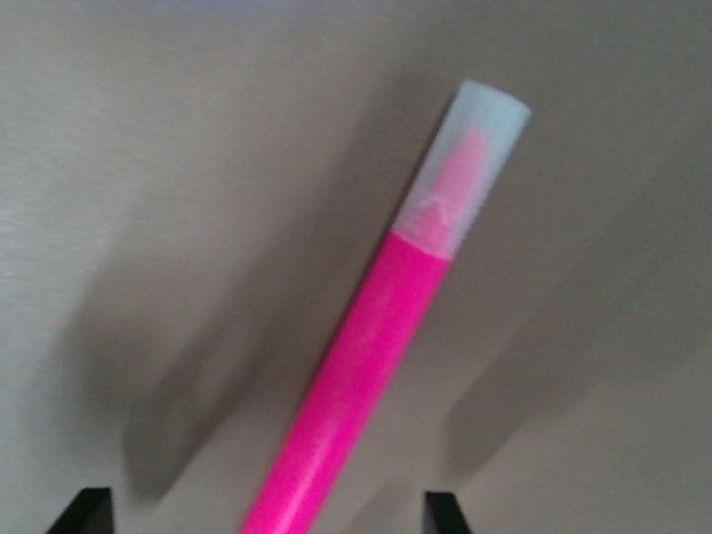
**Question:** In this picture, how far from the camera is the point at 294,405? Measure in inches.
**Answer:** 6.3 in

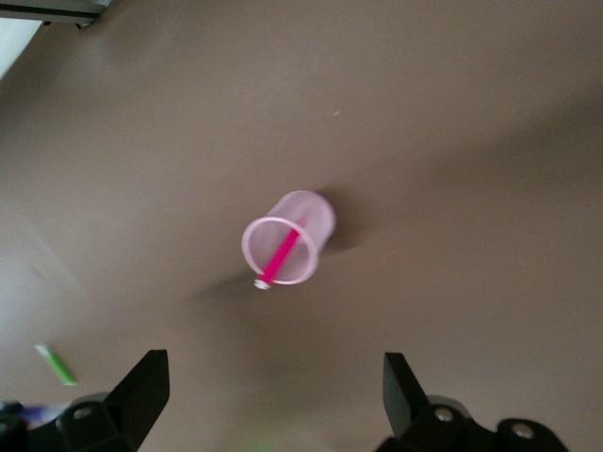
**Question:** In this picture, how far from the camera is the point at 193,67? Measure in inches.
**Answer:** 18.3 in

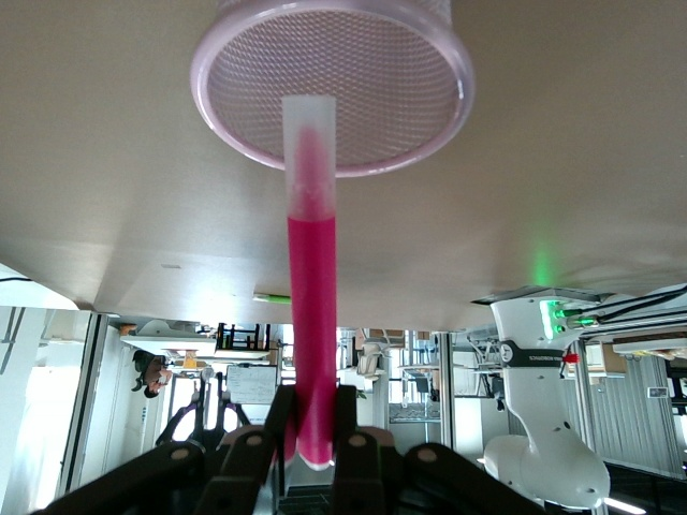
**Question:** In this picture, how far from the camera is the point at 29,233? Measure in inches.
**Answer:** 21.3 in

